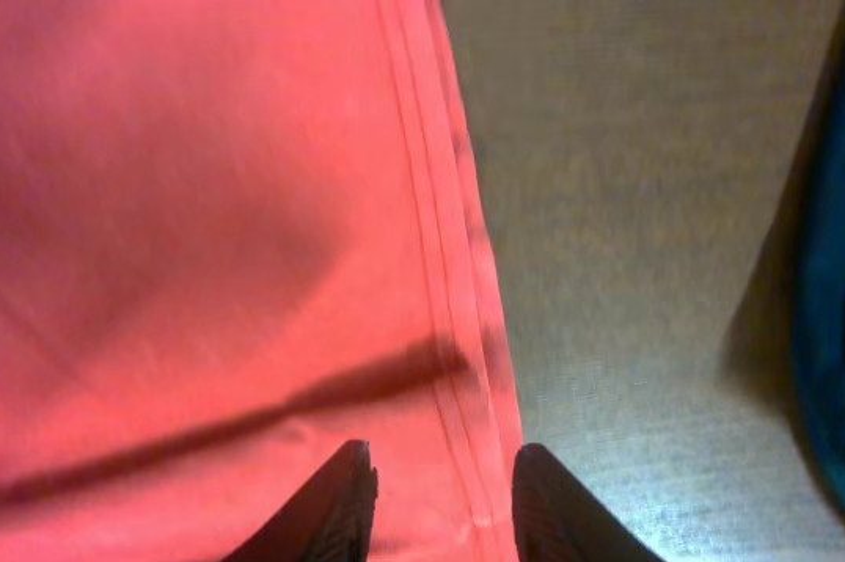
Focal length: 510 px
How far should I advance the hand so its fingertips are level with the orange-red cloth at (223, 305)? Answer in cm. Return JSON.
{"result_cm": 7.6}
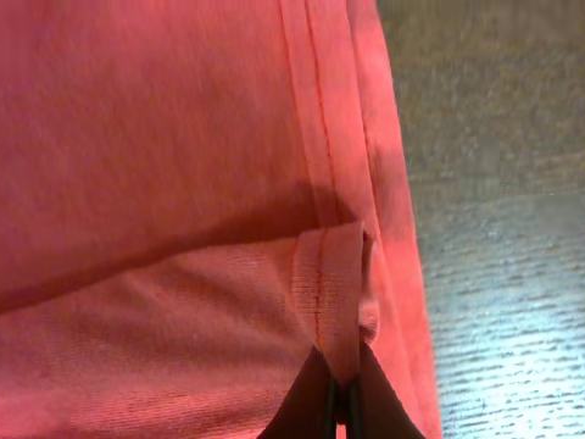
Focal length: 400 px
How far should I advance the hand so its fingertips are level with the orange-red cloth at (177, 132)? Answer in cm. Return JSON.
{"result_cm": 3.5}
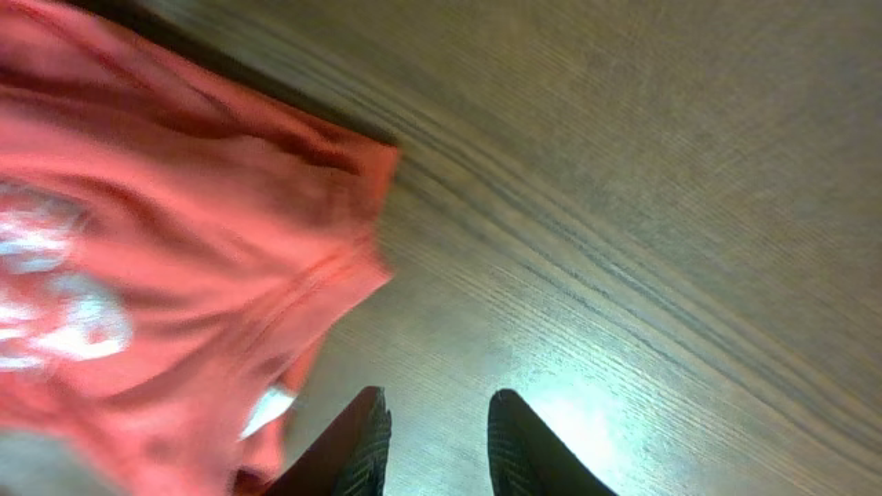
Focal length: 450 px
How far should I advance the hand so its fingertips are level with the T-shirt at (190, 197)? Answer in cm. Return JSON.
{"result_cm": 10.8}
